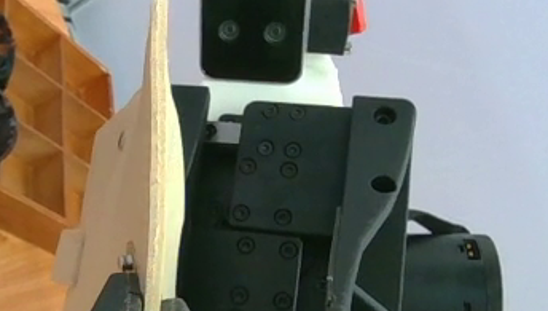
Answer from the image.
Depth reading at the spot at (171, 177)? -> I'd estimate 142mm.
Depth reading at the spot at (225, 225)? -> I'd estimate 233mm.
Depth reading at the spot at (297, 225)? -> I'd estimate 228mm.
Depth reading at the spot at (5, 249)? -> I'd estimate 603mm.
